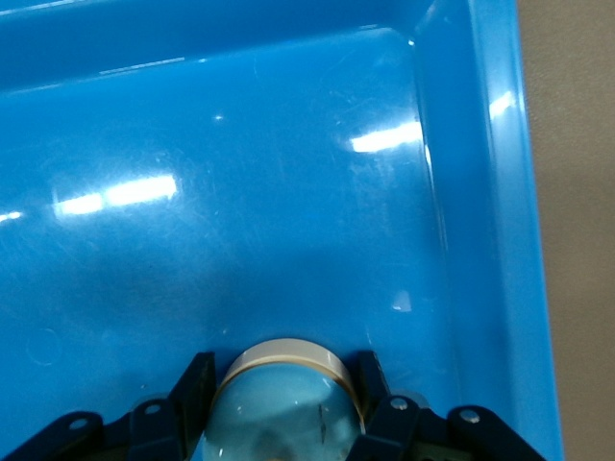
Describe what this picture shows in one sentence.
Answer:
A black gripper holds a rounded, shiny light blue object with a beige rim over a glossy blue tray, with a brown surface visible to the right.
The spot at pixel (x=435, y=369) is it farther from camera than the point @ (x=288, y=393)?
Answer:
yes
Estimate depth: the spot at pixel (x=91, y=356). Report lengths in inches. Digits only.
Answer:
6.2
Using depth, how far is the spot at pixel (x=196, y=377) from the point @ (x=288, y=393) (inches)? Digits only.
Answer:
1.3
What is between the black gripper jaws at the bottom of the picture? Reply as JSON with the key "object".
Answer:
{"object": "rounded, shiny light blue item with a beige rim"}
